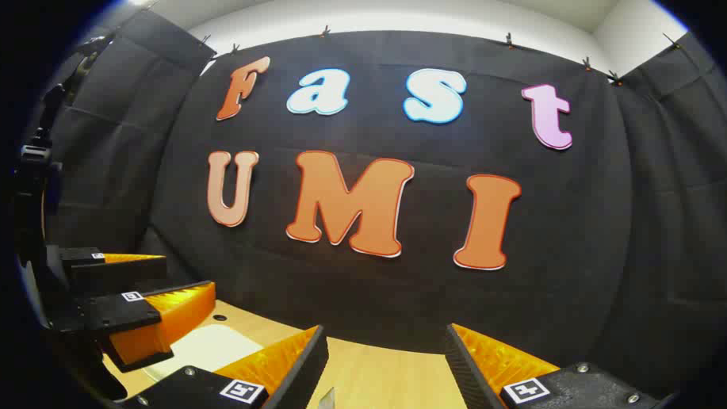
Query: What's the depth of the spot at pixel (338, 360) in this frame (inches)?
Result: Roughly 23.8 inches.
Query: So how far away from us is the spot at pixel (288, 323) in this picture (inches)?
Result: Roughly 30.7 inches.
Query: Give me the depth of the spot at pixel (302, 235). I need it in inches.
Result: Roughly 29.6 inches.
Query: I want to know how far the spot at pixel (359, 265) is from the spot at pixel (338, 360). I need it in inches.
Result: Roughly 13.0 inches.
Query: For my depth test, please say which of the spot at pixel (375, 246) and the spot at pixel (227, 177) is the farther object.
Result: The spot at pixel (227, 177).
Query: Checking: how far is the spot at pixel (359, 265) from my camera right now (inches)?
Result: Roughly 27.9 inches.
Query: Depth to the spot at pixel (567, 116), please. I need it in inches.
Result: Roughly 23.9 inches.
